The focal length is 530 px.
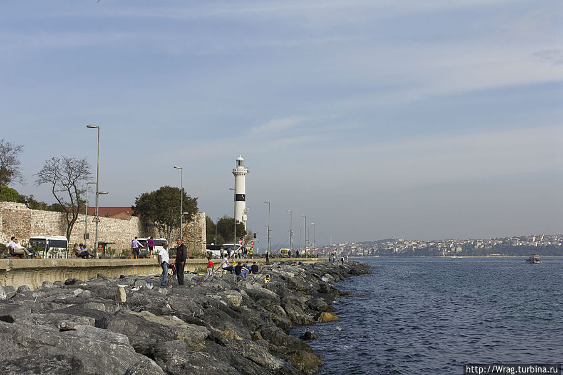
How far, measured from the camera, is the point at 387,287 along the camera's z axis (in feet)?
144

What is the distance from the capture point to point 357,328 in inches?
829

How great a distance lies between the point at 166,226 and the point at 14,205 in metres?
23.7

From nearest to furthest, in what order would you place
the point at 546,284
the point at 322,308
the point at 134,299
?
1. the point at 134,299
2. the point at 322,308
3. the point at 546,284

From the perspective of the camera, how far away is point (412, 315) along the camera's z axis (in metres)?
25.6

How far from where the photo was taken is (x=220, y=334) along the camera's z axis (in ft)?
40.3

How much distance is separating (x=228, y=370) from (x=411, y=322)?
15603 millimetres

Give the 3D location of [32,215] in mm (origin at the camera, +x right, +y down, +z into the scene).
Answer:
(-18146, 2006, 38344)

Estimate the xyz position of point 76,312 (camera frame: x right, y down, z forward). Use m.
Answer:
(-3.93, 2.40, 10.08)

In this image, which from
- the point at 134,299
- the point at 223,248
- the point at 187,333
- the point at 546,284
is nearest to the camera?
the point at 187,333

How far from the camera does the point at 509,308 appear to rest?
28938 millimetres

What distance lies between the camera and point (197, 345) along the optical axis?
10.7m

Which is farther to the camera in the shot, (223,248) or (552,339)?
(223,248)

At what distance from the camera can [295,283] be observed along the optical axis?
105ft

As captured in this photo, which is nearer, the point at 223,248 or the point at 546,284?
the point at 546,284

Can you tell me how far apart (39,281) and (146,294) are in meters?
4.28

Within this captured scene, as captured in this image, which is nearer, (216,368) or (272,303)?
(216,368)

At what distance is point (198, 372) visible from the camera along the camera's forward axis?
877cm

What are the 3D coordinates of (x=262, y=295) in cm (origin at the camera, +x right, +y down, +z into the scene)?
(-79, 440, 2141)

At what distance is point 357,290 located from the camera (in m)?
39.6

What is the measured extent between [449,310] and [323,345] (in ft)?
42.0

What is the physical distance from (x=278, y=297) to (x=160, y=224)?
39.2 m

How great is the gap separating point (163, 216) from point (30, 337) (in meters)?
52.3
